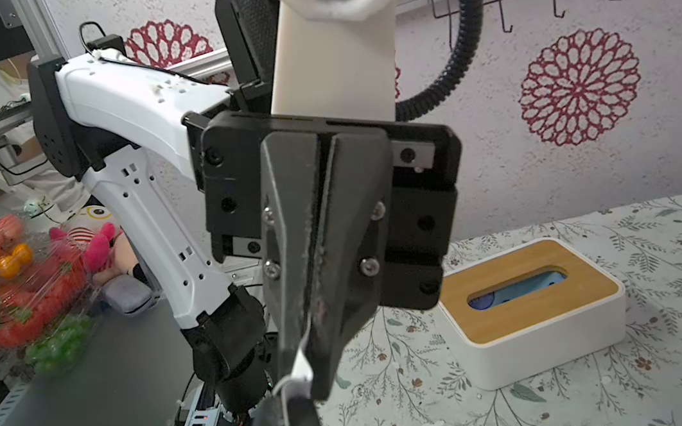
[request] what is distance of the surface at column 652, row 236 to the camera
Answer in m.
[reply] The camera is 0.652 metres from the surface at column 652, row 236.
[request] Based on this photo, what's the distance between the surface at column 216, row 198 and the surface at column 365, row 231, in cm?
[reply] Just about 8.0 centimetres.
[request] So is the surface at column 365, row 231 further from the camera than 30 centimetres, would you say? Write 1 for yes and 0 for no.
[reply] 0
